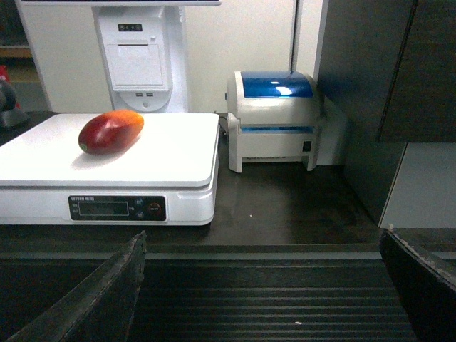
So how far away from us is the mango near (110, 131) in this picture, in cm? Roughly 40.3 centimetres.
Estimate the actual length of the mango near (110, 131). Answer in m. About 0.092 metres, I think.
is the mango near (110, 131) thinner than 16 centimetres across Yes.
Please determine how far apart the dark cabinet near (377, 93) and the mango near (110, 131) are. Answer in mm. Close to 339 millimetres.
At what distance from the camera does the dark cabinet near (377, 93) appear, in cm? Around 29.0 centimetres.
